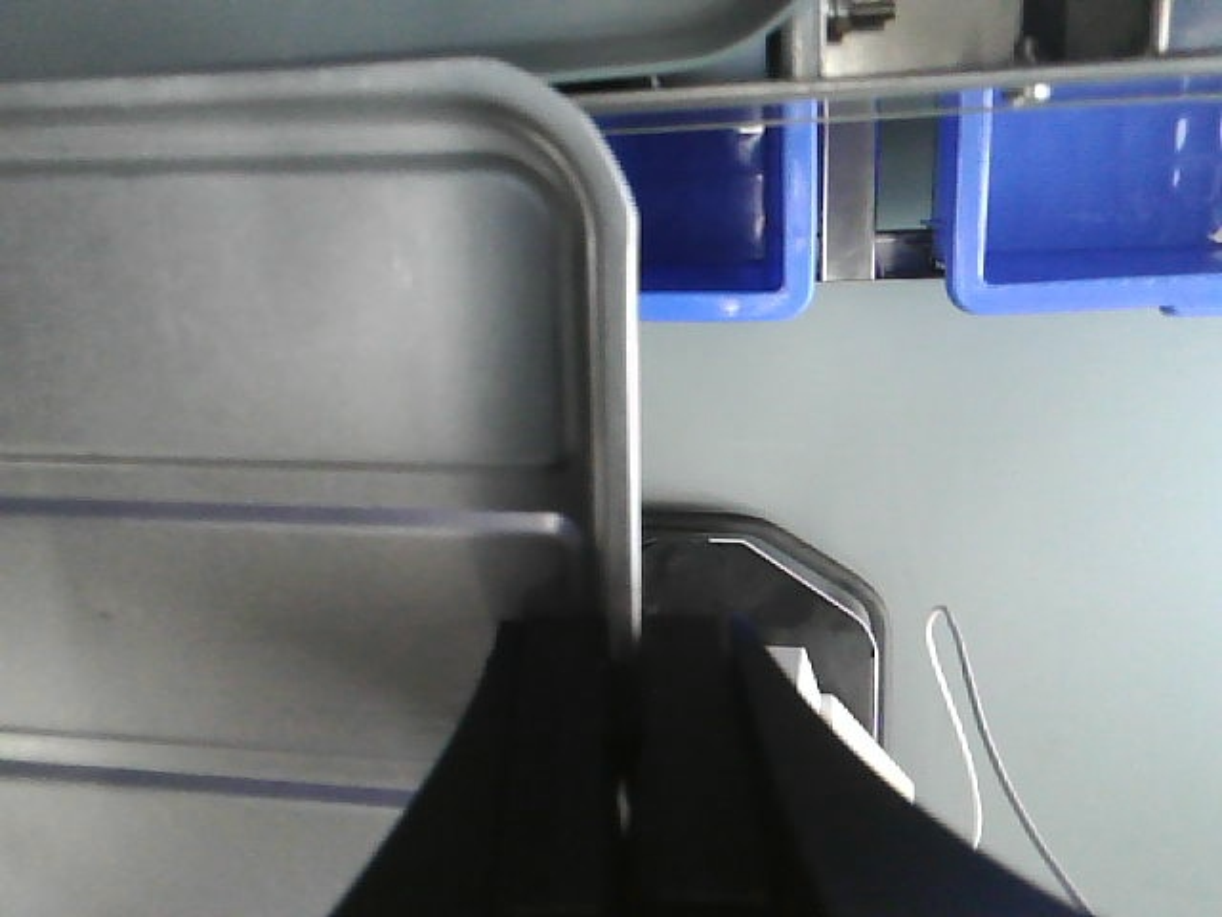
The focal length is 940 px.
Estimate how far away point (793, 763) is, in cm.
8.0
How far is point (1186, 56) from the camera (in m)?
0.211
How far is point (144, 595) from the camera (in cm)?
12.5
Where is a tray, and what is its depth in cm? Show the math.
Position in the image: (319, 323)
Edge pixels: (318, 71), (318, 797)
Size in pixels = 797 - 71 = 726 px
Real size: about 9.2 cm
Distance = focal length * real size / size in pixels = 940 * 9.2 / 726 = 11.9 cm
